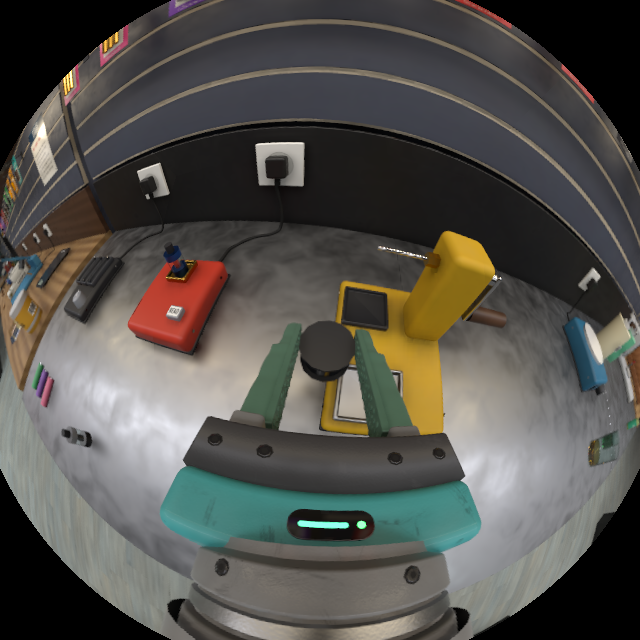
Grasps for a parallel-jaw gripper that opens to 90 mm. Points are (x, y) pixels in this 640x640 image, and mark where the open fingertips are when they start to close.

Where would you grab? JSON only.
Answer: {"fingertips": [[78, 422], [78, 452]]}

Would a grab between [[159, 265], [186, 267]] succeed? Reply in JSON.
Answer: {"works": true}

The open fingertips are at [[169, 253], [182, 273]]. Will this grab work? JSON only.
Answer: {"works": true}

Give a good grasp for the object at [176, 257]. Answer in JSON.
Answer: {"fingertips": [[159, 274], [194, 251]]}

